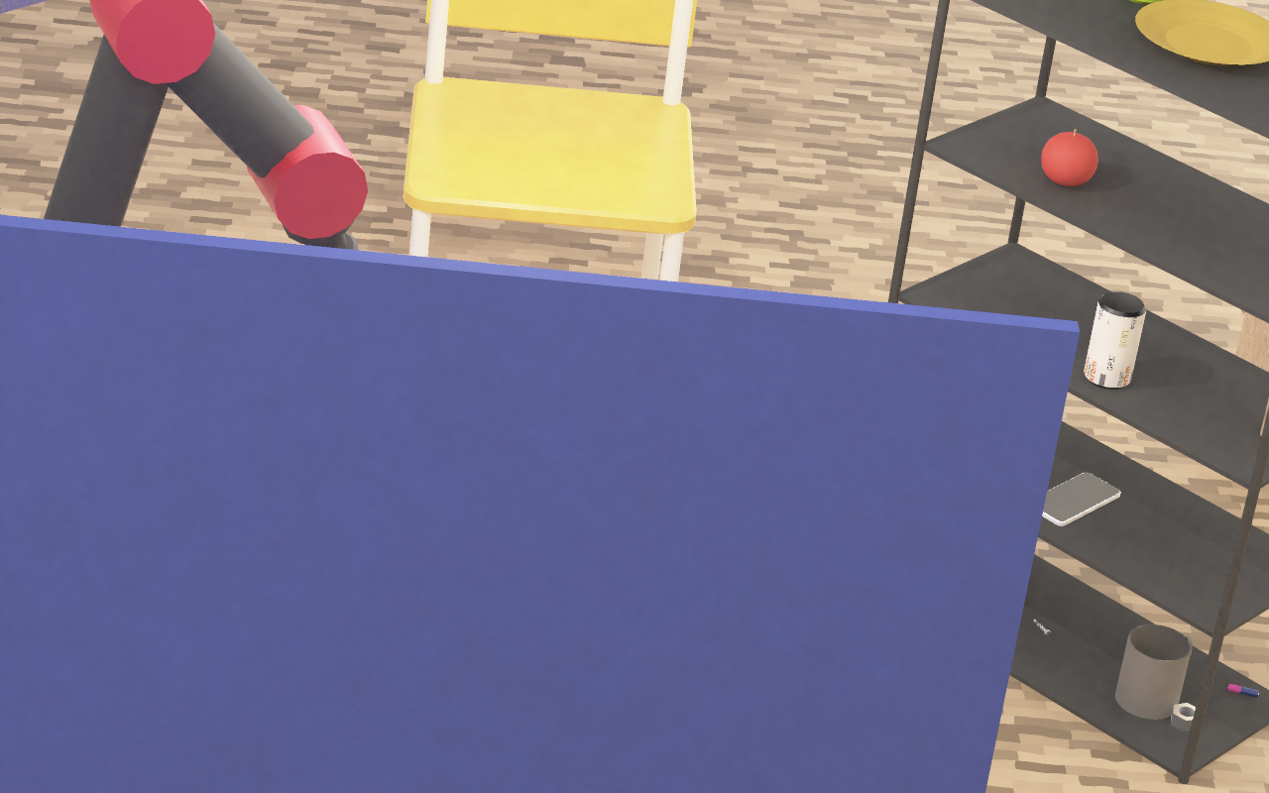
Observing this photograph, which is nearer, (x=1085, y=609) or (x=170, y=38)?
(x=170, y=38)

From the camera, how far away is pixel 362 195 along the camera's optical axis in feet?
11.270

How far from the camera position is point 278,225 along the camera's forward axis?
565.5cm

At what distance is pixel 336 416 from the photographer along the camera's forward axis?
3.036m

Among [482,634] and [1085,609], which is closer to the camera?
[482,634]

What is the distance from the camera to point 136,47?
10.763 feet

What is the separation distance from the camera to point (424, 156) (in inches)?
194.24

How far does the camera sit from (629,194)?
4.897 meters

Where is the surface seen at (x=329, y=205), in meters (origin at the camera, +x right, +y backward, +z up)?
(-0.321, -3.426, 0.201)

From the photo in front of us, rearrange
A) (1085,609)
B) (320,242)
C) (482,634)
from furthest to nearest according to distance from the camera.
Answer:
(1085,609)
(320,242)
(482,634)

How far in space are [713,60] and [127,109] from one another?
10.435 ft

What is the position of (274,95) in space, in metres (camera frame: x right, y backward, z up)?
(-0.376, -3.390, 0.314)

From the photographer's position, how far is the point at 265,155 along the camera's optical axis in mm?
3397

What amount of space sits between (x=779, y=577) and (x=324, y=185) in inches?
26.53

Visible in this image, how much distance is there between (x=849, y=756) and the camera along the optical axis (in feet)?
10.609

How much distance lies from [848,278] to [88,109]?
8.353ft

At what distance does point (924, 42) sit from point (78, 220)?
11.377 ft

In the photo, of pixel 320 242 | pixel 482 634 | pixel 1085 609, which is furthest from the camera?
pixel 1085 609

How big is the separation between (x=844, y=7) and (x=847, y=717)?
368.2 cm

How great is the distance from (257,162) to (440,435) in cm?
50.5

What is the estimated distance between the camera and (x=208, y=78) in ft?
10.952

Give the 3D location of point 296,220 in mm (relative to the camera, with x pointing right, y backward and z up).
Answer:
(-355, -3420, 185)
